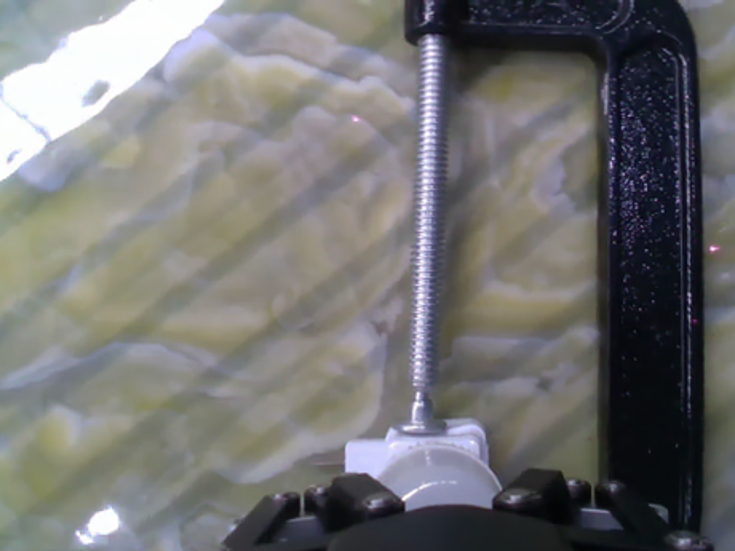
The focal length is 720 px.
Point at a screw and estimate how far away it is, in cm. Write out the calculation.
Pixel: (430, 176)
Endpoints: (422, 432), (427, 36)
Apparent span = √((427 - 422)² + (432 - 36)²) = 396 px
Real span ≈ 17.5 cm
Distance from the camera = focal length × real span / apparent span = 720 × 17.5 / 396 = 31.8 cm
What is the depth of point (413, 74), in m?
0.345
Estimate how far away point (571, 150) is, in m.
0.344
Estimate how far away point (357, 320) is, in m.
0.341
